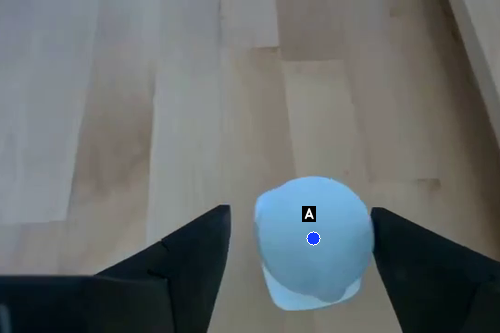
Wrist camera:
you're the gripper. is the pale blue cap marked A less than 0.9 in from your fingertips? yes
